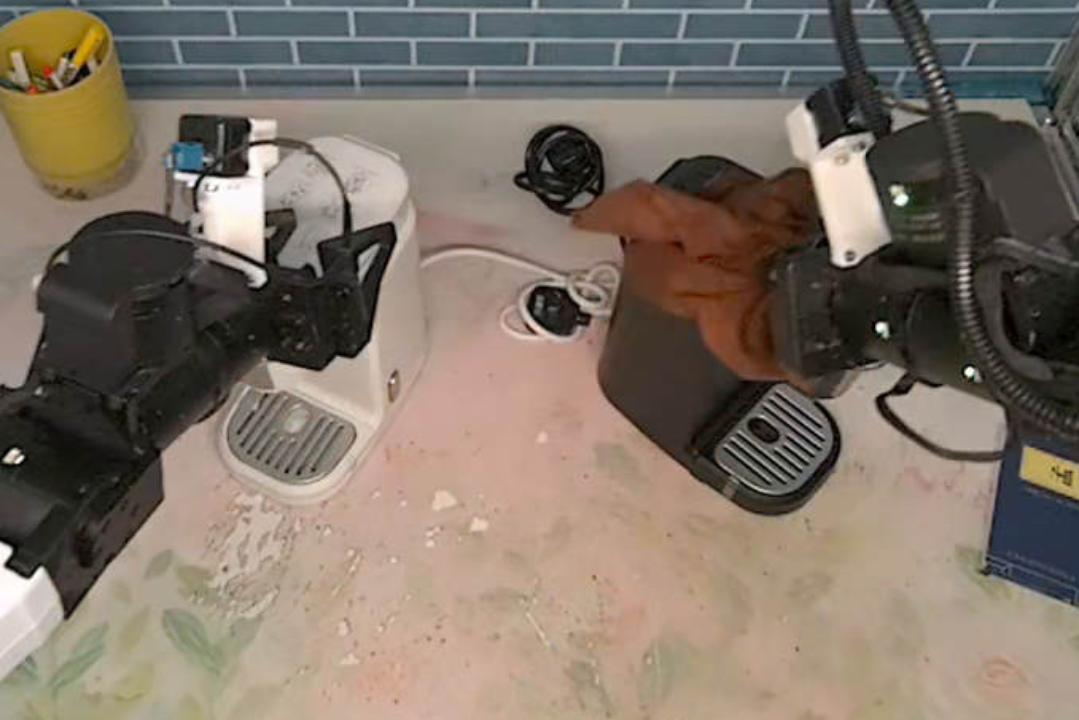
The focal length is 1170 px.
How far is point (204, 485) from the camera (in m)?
0.957
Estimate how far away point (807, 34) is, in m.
1.211
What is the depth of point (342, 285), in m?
0.642
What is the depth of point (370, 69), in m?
1.254
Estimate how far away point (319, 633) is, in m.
0.878
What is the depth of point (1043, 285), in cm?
47.3
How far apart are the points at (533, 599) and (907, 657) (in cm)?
28.0
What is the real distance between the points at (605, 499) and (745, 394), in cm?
14.5
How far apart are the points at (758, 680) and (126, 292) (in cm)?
59.1
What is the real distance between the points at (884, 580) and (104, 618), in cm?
59.6
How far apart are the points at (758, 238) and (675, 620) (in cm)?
36.4
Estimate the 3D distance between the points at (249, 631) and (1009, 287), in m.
0.633
